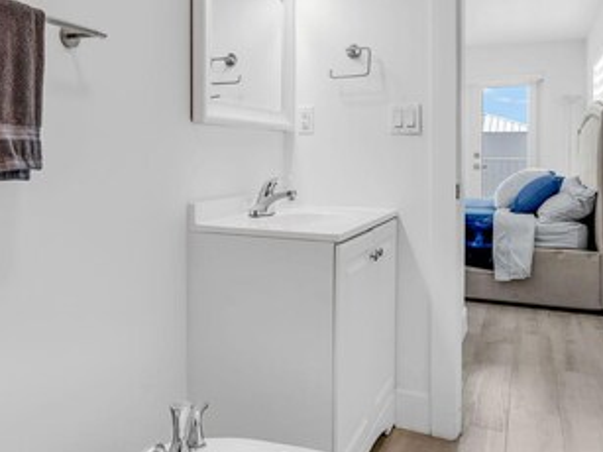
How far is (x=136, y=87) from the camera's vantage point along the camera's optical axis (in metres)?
1.62

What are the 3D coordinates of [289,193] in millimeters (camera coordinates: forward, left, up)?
(2372, 52, 124)

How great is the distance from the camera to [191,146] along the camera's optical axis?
1.90 meters

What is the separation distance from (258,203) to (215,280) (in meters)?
0.42

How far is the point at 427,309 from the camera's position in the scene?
2.45 meters

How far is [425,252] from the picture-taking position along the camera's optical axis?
2425 millimetres

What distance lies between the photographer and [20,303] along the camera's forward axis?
1.26 m

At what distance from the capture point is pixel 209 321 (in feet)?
6.18

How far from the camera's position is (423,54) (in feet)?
7.76

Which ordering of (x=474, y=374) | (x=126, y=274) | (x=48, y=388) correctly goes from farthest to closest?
(x=474, y=374)
(x=126, y=274)
(x=48, y=388)

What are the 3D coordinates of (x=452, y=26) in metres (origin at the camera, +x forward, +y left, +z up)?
(2.32, -0.54, 0.72)

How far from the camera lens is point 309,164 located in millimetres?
2582

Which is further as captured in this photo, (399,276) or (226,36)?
(399,276)

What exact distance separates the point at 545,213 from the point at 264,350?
3311 mm

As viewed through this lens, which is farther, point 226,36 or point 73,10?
point 226,36

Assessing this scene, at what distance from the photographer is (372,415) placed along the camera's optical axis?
2174mm

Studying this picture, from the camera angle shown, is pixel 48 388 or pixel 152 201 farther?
pixel 152 201

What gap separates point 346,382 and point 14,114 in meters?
1.19

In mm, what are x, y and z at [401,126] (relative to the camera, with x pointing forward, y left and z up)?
(2403, -366, 375)

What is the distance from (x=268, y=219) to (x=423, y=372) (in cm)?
88

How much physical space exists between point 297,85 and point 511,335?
6.90 ft

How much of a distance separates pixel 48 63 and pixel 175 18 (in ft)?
1.93

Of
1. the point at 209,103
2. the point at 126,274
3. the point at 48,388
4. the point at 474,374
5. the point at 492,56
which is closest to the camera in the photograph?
the point at 48,388
